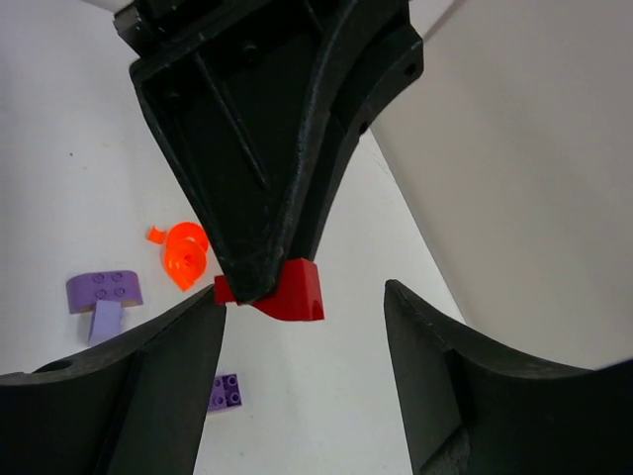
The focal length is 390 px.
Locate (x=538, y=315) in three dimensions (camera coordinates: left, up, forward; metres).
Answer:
(-0.360, -0.122, 0.634)

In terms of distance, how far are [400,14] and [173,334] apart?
13.8 centimetres

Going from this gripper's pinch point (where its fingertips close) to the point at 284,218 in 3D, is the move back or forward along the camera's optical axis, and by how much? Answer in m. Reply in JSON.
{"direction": "back", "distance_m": 0.030}

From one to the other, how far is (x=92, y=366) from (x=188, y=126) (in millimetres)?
87

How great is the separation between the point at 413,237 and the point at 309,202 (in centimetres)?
63.7

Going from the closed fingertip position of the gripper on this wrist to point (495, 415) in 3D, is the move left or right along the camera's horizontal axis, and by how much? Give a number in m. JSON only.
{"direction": "right", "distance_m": 0.031}

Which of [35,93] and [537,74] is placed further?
[537,74]

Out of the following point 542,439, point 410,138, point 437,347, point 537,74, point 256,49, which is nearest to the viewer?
point 542,439

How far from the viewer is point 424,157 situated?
32.47 inches

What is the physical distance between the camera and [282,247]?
0.394ft

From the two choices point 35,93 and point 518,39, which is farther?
point 518,39

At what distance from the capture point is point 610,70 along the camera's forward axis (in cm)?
56.7

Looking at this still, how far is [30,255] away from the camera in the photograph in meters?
0.356

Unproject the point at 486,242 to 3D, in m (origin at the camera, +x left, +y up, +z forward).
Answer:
(-0.306, -0.005, 0.711)

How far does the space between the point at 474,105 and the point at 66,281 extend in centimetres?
71.6

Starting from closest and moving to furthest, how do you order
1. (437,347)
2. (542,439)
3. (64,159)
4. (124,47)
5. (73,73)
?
1. (542,439)
2. (437,347)
3. (64,159)
4. (73,73)
5. (124,47)

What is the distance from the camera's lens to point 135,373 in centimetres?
7.5

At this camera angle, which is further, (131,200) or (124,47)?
(124,47)

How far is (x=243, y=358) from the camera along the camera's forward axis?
421 mm

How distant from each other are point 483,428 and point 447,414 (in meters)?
0.017

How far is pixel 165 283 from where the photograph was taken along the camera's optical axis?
1.368 ft

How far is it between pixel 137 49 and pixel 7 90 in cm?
43.5

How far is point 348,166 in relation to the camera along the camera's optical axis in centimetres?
75.5

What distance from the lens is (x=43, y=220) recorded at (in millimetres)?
380

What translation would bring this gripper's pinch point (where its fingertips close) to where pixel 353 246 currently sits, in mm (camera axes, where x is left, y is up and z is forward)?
(-62, 9, 483)

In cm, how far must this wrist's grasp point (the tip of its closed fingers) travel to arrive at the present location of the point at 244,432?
29.4

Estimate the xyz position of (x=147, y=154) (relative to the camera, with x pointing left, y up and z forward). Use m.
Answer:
(0.218, 0.109, 0.495)
